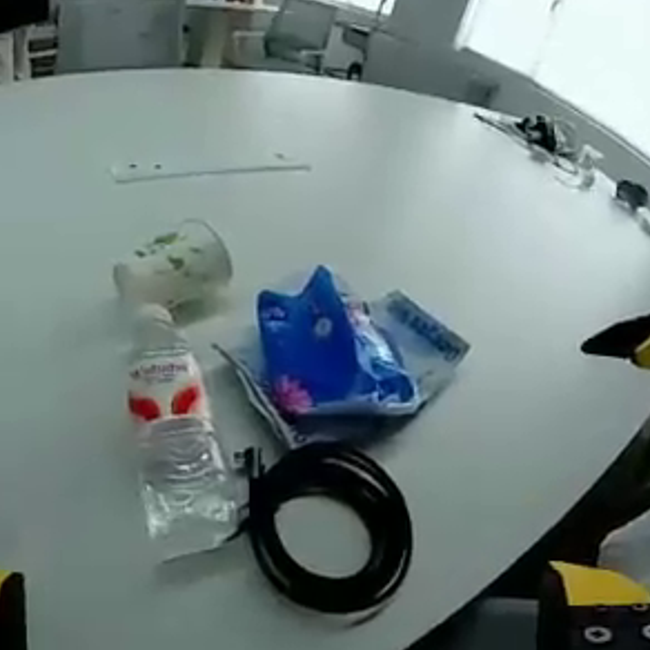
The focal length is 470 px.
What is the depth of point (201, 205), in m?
0.526
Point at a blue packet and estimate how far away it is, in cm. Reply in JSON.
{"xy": [328, 361], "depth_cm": 35.6}
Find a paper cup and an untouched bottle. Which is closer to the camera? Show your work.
Paper cup: pixel (181, 263), depth ≈ 36.1 cm
Untouched bottle: pixel (190, 486), depth ≈ 25.1 cm
Depths: 25.1 < 36.1
Closer to the camera: untouched bottle
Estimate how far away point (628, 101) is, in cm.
162.4
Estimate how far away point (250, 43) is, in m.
2.683
